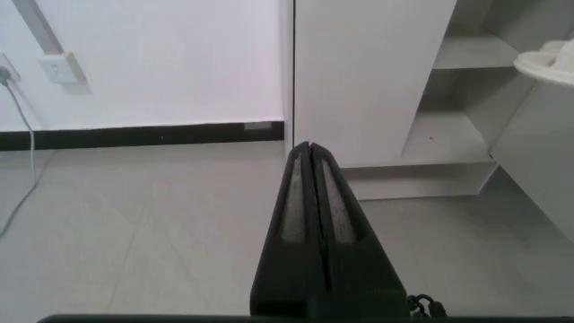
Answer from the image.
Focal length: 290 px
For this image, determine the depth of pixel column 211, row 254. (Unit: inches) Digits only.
24.5
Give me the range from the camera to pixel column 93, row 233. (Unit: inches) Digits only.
25.9
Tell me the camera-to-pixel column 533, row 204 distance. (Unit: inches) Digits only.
28.0
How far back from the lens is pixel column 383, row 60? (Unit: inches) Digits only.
18.1
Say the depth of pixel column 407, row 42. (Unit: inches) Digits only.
17.4
